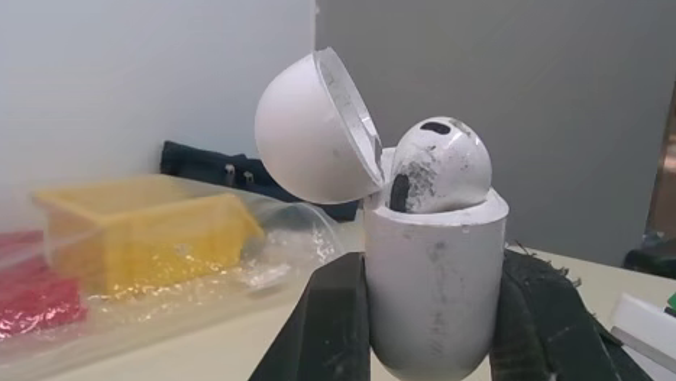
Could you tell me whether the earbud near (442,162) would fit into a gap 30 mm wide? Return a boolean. true
